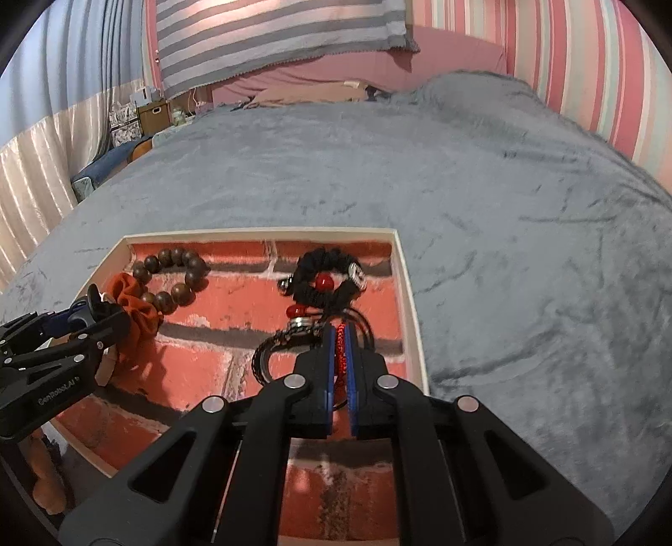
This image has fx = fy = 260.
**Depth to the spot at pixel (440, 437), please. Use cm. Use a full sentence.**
In camera coordinates, the spot at pixel (440, 437) has a depth of 6.4 cm.

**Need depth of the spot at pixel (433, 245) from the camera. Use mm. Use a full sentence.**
The spot at pixel (433, 245) is at a depth of 270 mm.

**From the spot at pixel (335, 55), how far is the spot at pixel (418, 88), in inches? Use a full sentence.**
The distance separating the spot at pixel (335, 55) and the spot at pixel (418, 88) is roughly 21.7 in.

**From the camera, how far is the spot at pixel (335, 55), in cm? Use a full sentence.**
The estimated depth of the spot at pixel (335, 55) from the camera is 119.1 cm.

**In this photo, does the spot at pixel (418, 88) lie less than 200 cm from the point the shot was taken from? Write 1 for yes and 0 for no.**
1

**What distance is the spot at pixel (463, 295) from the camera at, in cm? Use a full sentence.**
Measured from the camera, the spot at pixel (463, 295) is 21.5 cm away.

